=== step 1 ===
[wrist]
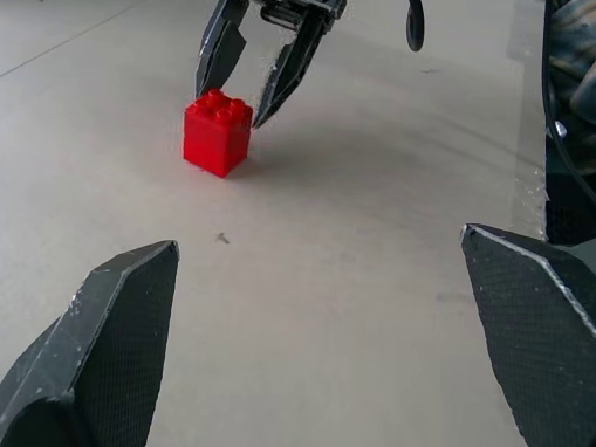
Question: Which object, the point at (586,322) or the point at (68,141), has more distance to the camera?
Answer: point at (68,141)

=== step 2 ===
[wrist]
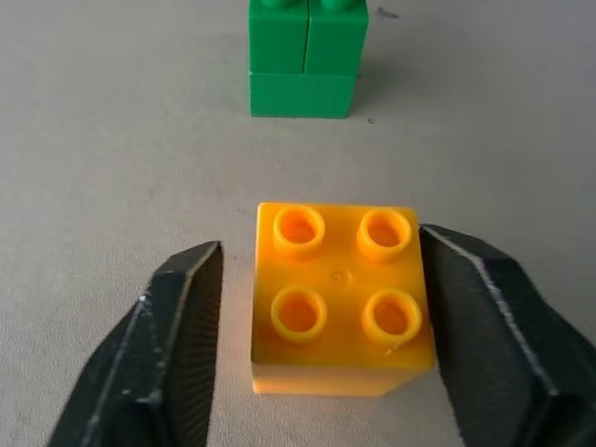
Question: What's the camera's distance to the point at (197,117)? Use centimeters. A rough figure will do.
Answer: 14

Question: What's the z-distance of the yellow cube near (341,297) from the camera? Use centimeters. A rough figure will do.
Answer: 9

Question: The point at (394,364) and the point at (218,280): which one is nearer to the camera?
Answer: point at (394,364)

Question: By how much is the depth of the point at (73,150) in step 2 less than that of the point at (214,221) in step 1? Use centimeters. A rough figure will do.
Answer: 13

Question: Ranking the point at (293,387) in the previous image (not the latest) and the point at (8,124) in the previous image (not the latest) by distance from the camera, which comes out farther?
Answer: point at (8,124) in the previous image (not the latest)

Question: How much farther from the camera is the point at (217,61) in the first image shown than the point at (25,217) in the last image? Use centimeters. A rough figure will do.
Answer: 18

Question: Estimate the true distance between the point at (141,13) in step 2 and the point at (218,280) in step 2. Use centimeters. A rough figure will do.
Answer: 11

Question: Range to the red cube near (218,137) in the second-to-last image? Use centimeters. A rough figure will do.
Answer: 27

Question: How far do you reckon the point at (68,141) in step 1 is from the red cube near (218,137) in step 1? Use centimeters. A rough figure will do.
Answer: 10

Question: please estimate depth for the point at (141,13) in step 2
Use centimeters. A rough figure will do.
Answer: 16

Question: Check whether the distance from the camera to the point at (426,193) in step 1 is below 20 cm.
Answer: No.

